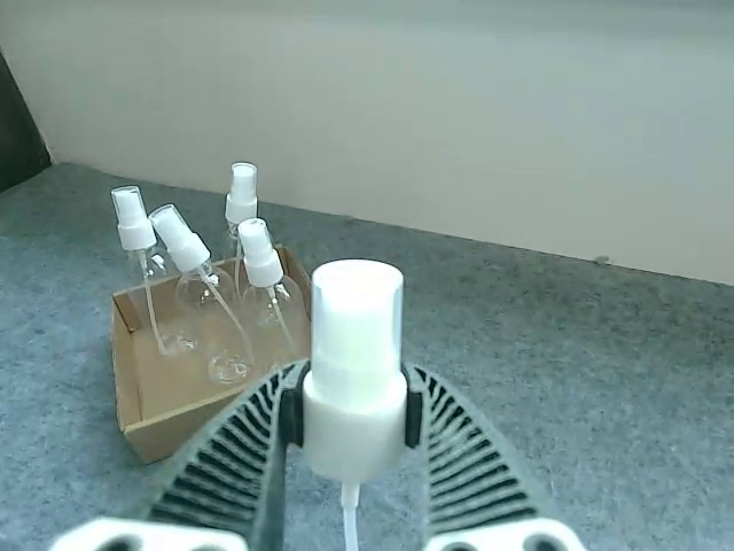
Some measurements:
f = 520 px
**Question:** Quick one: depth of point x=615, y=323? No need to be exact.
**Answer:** I'd estimate 0.43 meters.

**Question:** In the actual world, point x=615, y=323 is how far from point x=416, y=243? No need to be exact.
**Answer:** That's roughly 0.20 meters.

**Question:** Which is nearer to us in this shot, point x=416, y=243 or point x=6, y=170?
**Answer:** That's point x=416, y=243.

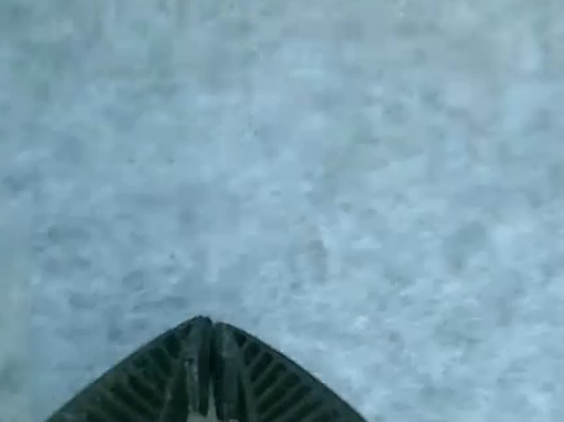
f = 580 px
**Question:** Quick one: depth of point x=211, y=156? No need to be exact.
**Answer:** I'd estimate 0.12 meters.

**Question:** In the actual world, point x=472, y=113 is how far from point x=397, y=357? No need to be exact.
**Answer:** That's roughly 0.05 meters.

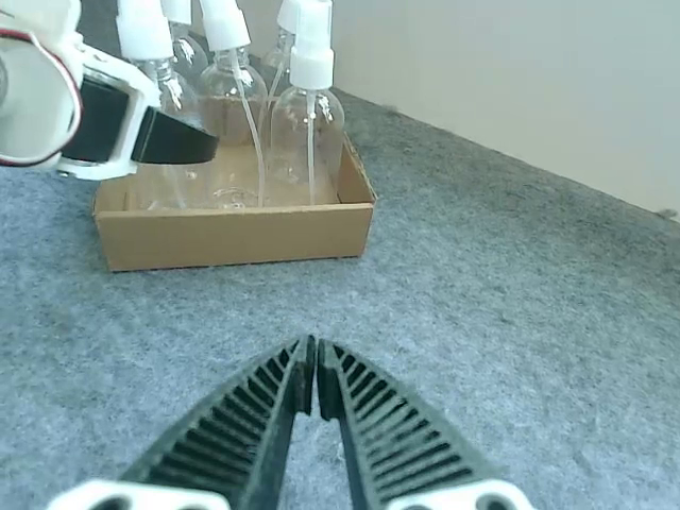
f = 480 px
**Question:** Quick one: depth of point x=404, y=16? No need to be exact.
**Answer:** I'd estimate 0.45 meters.

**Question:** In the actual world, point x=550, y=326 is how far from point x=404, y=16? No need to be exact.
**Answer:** That's roughly 0.32 meters.

